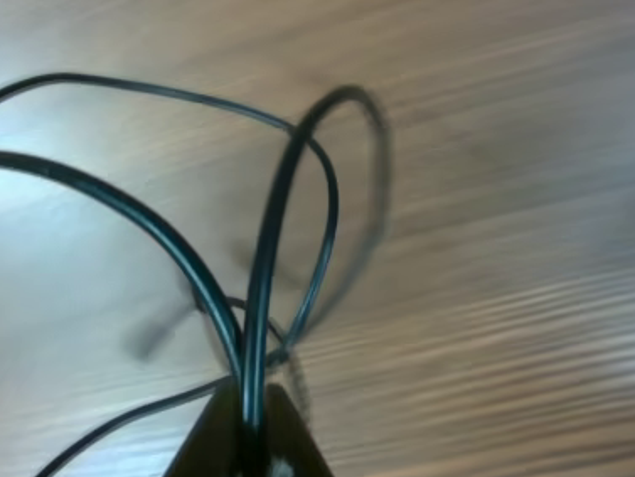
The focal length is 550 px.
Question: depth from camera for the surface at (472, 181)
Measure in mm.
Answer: 328

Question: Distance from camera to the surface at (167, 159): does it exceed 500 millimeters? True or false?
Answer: False

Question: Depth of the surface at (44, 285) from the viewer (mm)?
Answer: 335

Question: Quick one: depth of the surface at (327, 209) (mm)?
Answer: 330

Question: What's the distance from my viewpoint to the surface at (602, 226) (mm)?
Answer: 334

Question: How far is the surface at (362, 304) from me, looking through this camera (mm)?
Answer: 339

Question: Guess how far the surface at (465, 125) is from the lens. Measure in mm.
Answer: 323

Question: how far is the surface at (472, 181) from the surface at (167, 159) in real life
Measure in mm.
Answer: 181

